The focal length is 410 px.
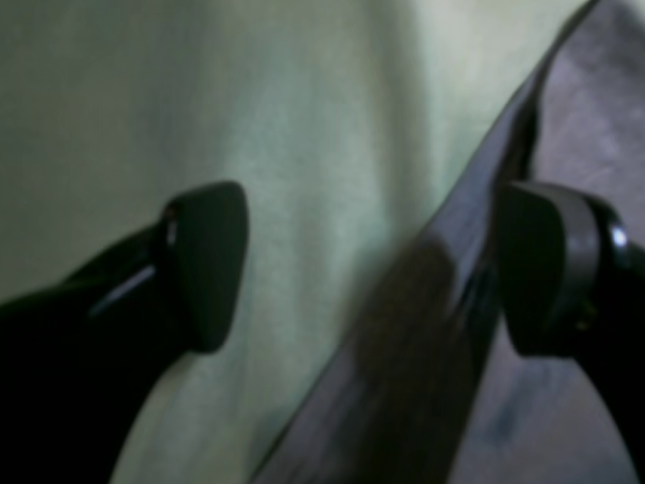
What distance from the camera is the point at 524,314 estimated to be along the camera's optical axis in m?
0.08

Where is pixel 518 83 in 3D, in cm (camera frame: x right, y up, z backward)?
(8.1, 6.5, -15.8)

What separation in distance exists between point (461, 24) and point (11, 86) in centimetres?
16.1

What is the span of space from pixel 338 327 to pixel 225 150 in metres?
0.07

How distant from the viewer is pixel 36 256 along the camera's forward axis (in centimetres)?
14.1

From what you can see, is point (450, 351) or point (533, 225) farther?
point (450, 351)

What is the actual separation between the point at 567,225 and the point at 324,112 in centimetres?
10.3

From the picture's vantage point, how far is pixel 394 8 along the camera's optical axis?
156mm

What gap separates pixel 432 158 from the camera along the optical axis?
0.15m

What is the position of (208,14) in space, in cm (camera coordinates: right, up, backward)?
(-4.0, 8.1, -15.0)

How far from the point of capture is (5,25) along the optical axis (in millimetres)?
144

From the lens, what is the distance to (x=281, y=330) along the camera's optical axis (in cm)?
14.4

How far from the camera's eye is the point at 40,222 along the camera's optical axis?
14.2cm

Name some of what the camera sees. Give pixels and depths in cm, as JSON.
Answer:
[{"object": "plain medium-grey soft cotton t-shirt", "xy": [640, 147], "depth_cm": 15.4}, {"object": "counter", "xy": [112, 71], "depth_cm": 14.7}]

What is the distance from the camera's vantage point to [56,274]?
0.14 m

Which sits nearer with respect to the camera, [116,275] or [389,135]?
[116,275]

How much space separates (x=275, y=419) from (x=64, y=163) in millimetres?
109
